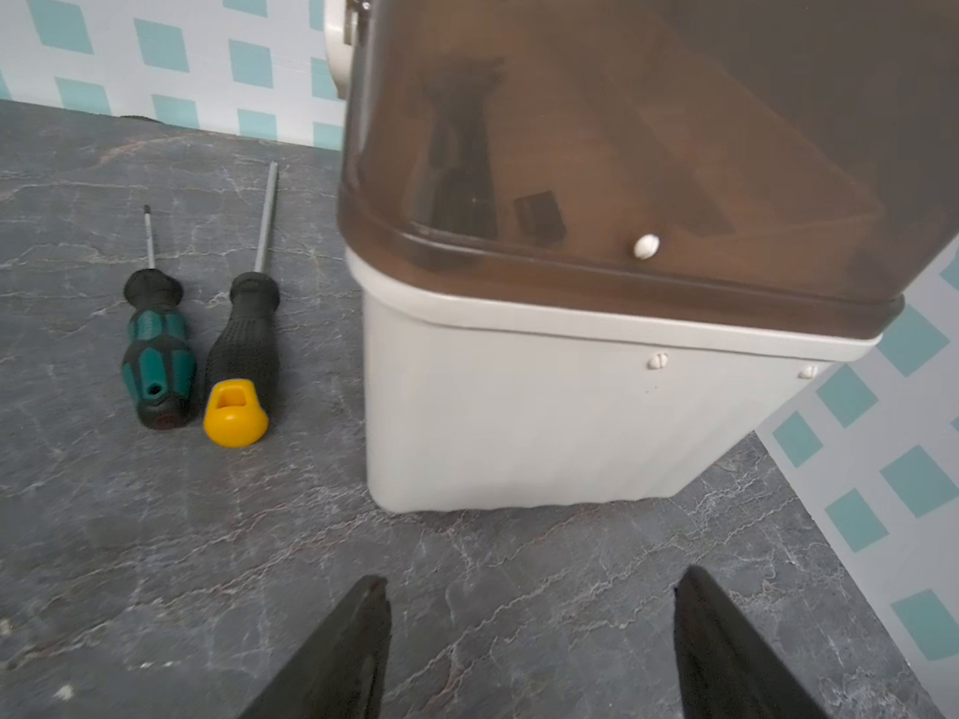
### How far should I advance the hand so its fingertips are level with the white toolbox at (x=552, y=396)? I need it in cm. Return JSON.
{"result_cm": 6.6}

